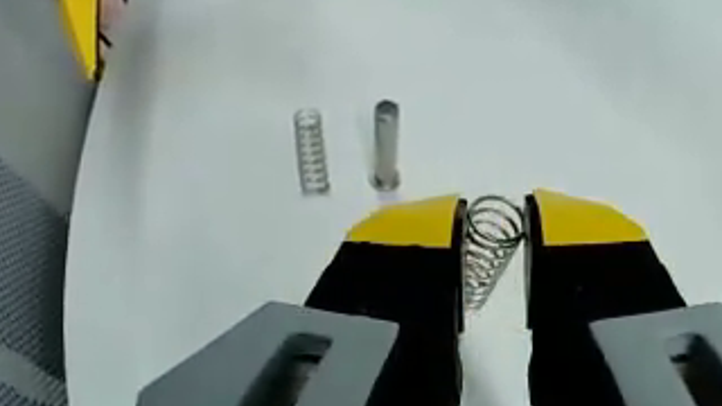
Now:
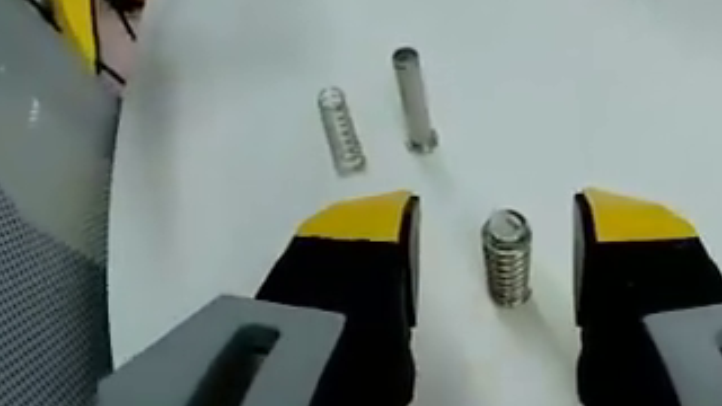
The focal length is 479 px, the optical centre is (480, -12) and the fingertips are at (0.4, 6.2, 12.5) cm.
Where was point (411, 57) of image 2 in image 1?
[392, 110]
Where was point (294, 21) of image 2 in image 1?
[285, 27]
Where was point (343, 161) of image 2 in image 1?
[308, 181]
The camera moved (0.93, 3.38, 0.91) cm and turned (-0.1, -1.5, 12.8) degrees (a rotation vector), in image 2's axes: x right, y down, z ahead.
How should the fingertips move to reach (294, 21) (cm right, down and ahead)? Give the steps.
In image 1: (285, 27)
Lens distortion: small
Without the rotation = (285, 27) rotated by (0.1, 1.5, -12.8) degrees = (313, 66)
Parallax in y = 66 - 21 = 45 px
Pixels from centre = 66 - (-12) = 78 px
Depth = (focal length * move down - pixels from centre * move ahead) / parallax = (479 * 3.38 - 78 * 0.91) / 45 = (1619.02 - 70.98) / 45 = 1548.04 / 45 = 34.4 cm
Right of the camera ≈ -14.1 cm
Down from the camera ≈ 2.5 cm
From the fingertips = (right, down, depth) - fingertips = (-14.1, 2.5, 34.4) - (0.4, 6.2, 12.5) = (-14.5, -3.7, 21.9) cm
Between the fingers? no
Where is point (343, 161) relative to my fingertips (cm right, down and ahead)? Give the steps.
In image 1: (308, 181)
Lens distortion: too large to triangulate
Depth by eye ≈ 22.5 cm
Right of the camera ≈ -7.0 cm
Down from the camera ≈ 8.8 cm
From the fingertips = (right, down, depth) - fingertips = (-7.0, 8.8, 22.5) - (0.4, 6.2, 12.5) = (-7.4, 2.6, 10.0) cm
Between the fingers? no
